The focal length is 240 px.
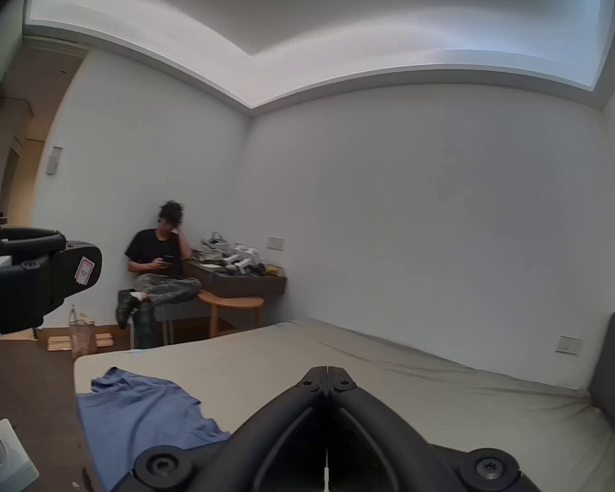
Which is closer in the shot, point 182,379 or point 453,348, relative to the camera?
point 182,379

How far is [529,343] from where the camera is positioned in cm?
83.2

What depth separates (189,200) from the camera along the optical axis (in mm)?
2094

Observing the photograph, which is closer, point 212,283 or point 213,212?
point 212,283

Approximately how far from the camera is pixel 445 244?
122.1 cm

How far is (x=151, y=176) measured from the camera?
5.796 feet

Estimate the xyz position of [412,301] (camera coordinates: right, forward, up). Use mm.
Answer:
(625, 1296, -323)

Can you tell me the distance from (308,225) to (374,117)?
97.9cm

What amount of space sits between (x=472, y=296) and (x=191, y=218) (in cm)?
234.9

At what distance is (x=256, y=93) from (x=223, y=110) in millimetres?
398

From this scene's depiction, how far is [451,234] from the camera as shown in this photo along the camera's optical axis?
47.50 inches

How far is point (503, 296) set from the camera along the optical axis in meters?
0.980

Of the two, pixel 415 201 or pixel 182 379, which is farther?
pixel 415 201

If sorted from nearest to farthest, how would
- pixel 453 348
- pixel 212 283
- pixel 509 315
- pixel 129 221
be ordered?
1. pixel 509 315
2. pixel 453 348
3. pixel 212 283
4. pixel 129 221

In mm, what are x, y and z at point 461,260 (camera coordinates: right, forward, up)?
(870, 1153, -66)

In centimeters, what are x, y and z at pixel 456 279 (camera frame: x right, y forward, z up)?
(84.1, 115.8, -17.5)

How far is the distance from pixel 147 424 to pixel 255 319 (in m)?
1.182

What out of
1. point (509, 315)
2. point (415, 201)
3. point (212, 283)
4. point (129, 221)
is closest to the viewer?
point (509, 315)

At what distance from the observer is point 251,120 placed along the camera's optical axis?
2.489 m

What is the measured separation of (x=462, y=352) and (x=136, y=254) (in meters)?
2.440

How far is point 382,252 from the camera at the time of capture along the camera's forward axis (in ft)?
4.760

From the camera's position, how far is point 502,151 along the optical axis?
1.043 meters

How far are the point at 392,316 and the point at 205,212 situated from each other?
1.942m
